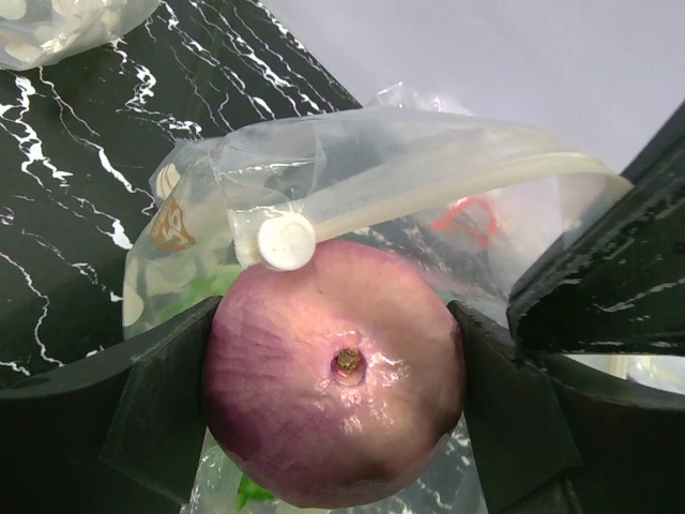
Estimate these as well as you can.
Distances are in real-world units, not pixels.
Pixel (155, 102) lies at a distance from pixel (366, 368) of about 0.409 meters.
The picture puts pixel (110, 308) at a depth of 0.304 meters.
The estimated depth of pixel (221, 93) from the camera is 0.465 meters.
